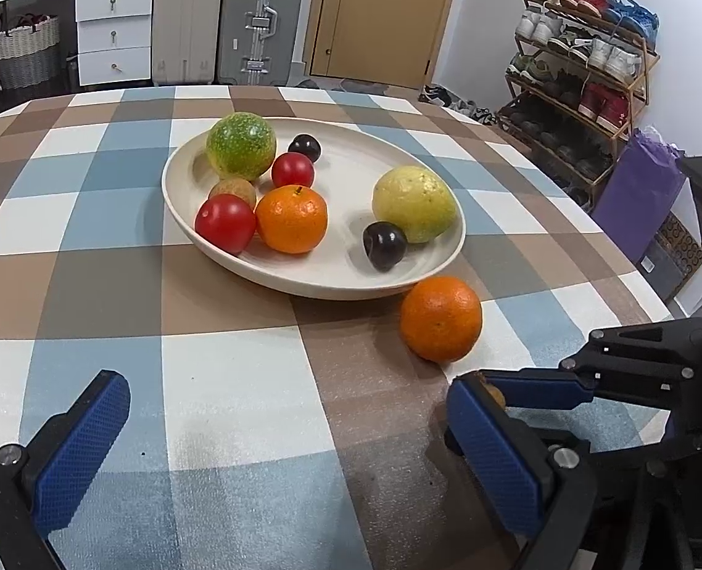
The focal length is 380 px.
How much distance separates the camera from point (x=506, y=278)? 11.5 inches
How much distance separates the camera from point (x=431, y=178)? 9.8 inches
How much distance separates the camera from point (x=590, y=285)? 12.7 inches
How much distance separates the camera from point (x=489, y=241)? 12.7 inches
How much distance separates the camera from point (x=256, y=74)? 63.0 inches
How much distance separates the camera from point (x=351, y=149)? 13.7 inches
